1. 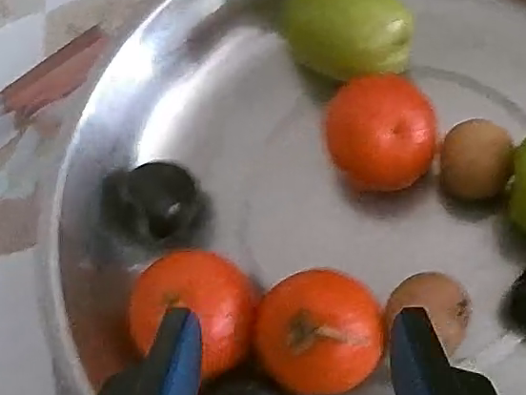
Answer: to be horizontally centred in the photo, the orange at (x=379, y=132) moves left.
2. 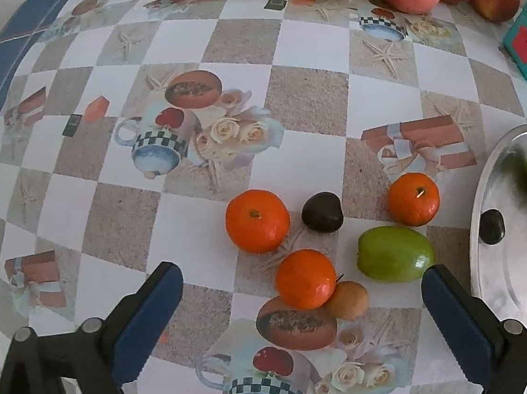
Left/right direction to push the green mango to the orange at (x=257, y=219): left.
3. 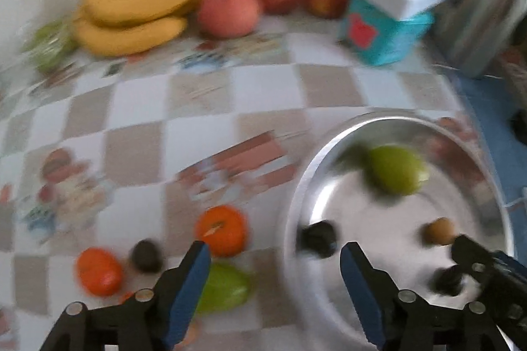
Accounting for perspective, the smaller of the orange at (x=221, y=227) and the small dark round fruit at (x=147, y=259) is the small dark round fruit.
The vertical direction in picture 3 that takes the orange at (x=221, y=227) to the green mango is down.
